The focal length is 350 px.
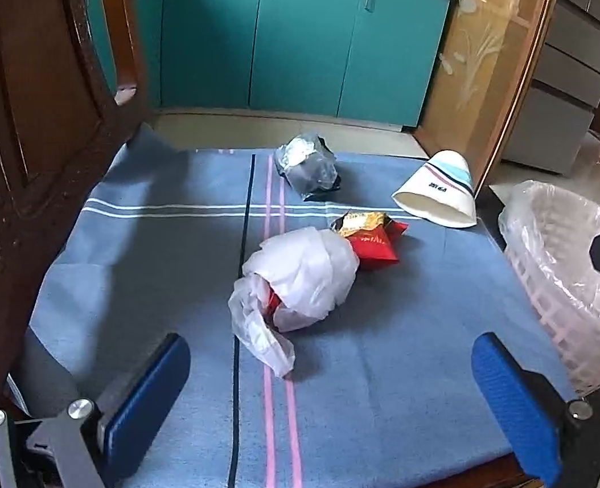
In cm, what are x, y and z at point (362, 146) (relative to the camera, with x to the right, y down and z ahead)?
(27.4, -43.4, 149.0)

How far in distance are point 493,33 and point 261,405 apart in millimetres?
1392

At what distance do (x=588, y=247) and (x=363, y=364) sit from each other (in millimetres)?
424

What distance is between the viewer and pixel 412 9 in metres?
1.233

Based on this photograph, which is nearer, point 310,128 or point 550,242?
point 550,242

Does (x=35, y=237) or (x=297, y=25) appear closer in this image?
(x=35, y=237)

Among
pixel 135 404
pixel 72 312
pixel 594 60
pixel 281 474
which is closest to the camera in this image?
pixel 135 404

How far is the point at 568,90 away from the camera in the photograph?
1.281 metres

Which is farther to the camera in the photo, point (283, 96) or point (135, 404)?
point (283, 96)

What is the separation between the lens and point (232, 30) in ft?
4.152

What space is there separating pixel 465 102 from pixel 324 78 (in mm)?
631

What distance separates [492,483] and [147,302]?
0.278m

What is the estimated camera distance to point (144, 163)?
0.369m

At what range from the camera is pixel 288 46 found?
4.388ft

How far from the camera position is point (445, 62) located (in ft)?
4.423

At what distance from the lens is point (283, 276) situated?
208mm

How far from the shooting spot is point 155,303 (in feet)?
0.817

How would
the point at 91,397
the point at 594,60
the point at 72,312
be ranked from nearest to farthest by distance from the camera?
the point at 91,397 → the point at 72,312 → the point at 594,60

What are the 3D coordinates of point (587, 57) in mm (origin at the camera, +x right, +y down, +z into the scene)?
(1457, -968, 1143)

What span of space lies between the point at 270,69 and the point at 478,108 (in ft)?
2.922

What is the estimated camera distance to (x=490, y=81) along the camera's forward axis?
3.433 feet

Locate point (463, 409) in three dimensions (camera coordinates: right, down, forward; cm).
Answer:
(10.8, 11.3, 19.9)

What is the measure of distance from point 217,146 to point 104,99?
1.082m
